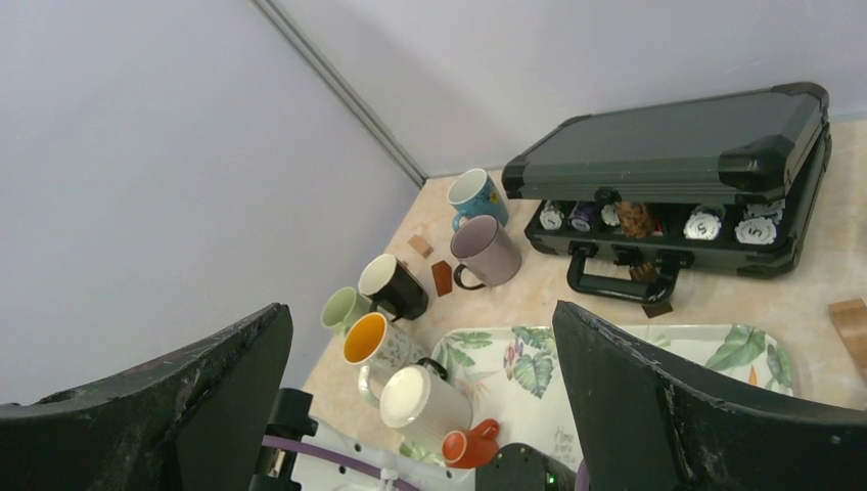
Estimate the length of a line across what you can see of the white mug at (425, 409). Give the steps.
Physical size: about 8.2 cm
Edges: (407, 437), (444, 381)
Size in pixels = sqrt((444 - 407)^2 + (437 - 381)^2) = 67 px
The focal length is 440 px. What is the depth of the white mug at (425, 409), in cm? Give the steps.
Depth = focal length * physical size / size in pixels = 440 * 8.2 / 67 = 53.9 cm
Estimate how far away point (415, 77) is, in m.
0.872
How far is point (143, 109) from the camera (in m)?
0.737
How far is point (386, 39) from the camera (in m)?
0.827
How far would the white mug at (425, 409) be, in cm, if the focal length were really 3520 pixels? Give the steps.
Depth = focal length * physical size / size in pixels = 3520 * 8.2 / 67 = 430.8 cm
